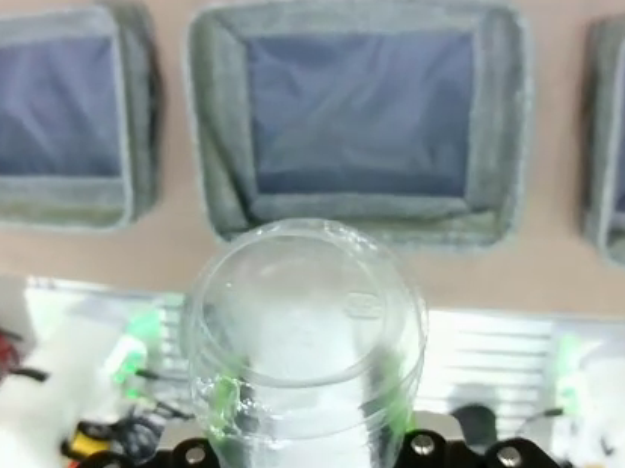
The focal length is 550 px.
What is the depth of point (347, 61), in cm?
49.4
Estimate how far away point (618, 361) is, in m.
0.676
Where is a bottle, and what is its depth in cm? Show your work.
Location: (304, 308)
Edges: (191, 376), (410, 412)
Size in the image = sqrt((410 - 191)**2 + (412 - 376)**2) = 222 px
Real size ~ 4.4 cm
Distance from the camera = focal length * real size / size in the image = 550 * 4.4 / 222 = 10.9 cm
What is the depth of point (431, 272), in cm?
57.1
